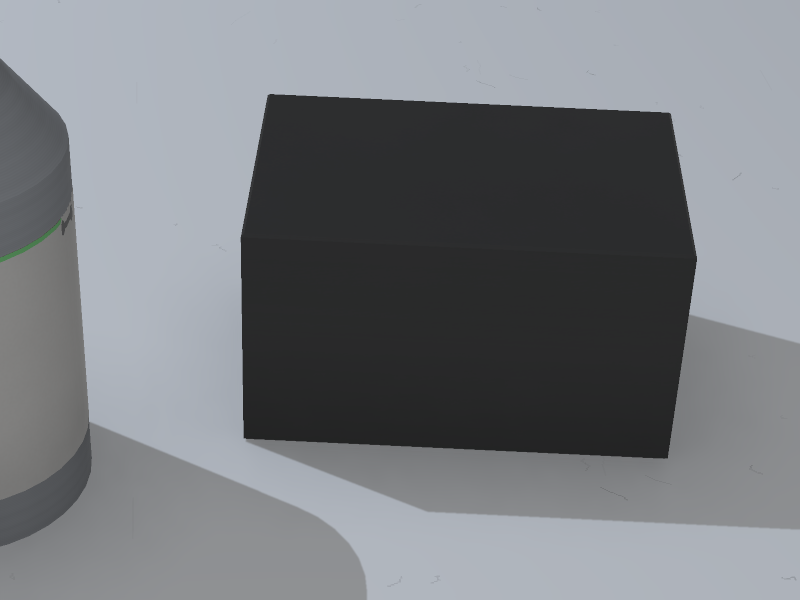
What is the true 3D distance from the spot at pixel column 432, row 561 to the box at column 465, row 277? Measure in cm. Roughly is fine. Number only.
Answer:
7
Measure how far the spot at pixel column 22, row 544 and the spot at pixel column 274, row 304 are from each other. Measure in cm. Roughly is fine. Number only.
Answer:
9
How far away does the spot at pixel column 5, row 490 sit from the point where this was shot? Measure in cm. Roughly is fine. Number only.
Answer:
47
